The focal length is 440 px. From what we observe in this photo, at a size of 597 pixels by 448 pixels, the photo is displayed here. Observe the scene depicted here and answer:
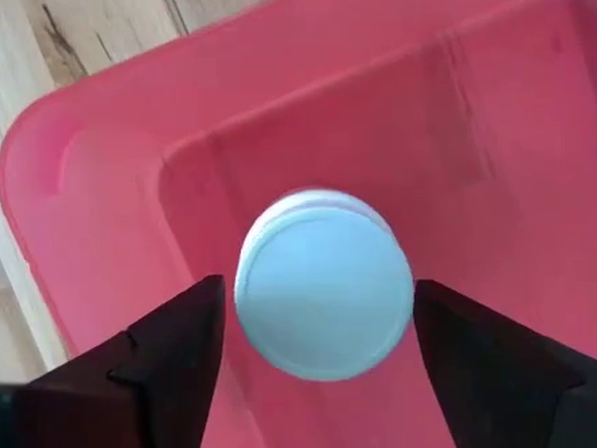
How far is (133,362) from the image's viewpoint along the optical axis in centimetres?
6.3

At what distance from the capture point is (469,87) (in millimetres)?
154

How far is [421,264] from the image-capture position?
0.523ft

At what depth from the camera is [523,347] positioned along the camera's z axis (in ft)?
0.235

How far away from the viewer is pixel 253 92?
0.144 m

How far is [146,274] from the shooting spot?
0.152 m

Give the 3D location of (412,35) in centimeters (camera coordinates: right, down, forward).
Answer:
(3.8, -6.3, 14.7)

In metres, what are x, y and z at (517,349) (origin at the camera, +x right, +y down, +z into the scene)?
(0.035, 0.020, 0.071)

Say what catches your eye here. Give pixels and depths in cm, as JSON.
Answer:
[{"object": "red basket", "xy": [95, 236], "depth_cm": 12.3}, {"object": "pill bottle", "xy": [324, 303], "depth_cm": 8.5}]

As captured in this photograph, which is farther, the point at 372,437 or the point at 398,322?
the point at 372,437

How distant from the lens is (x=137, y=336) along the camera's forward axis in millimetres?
71

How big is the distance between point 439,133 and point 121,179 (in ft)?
0.360

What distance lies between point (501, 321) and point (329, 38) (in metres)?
0.094

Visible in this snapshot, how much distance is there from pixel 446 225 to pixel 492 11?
7.4cm

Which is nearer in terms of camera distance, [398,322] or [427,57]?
[398,322]

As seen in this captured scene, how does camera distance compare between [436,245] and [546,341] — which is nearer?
[546,341]

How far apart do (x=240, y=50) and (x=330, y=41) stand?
0.108 ft

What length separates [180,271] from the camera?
0.160 metres
